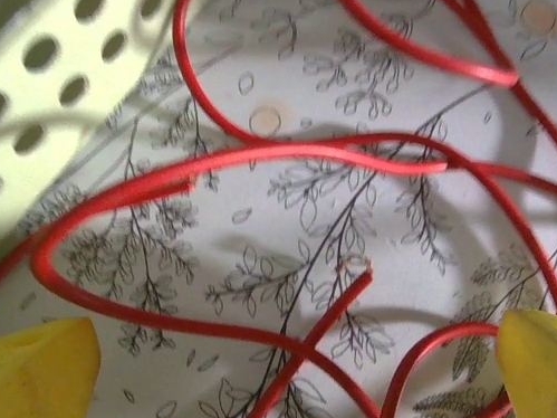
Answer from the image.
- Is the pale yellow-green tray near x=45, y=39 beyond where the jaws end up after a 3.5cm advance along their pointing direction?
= nope
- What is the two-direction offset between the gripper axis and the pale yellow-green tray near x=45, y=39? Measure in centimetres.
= 4.9 to the left, then 5.9 up
